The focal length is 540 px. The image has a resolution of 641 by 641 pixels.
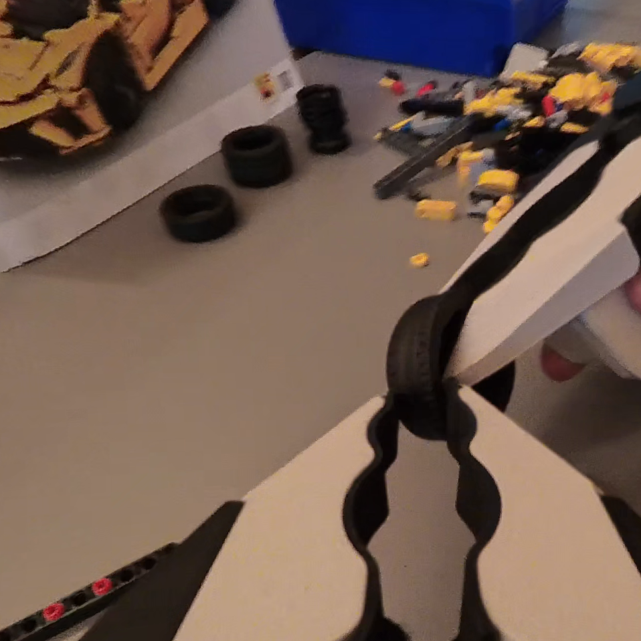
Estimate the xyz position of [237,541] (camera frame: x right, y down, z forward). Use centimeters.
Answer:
(-1.3, 3.5, 8.4)

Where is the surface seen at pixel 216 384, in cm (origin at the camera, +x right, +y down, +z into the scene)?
(-4.6, 3.3, 27.2)

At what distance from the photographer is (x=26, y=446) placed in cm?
26.4

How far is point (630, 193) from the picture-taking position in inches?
5.36

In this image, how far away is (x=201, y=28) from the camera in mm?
435

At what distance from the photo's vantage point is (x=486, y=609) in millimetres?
64

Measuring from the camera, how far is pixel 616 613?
60mm

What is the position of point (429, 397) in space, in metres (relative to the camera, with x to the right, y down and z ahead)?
(0.030, 0.021, 0.141)

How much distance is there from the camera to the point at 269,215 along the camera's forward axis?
381 millimetres

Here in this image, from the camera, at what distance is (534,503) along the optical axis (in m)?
0.08

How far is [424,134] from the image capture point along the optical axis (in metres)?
0.43

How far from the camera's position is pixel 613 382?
8.79 inches
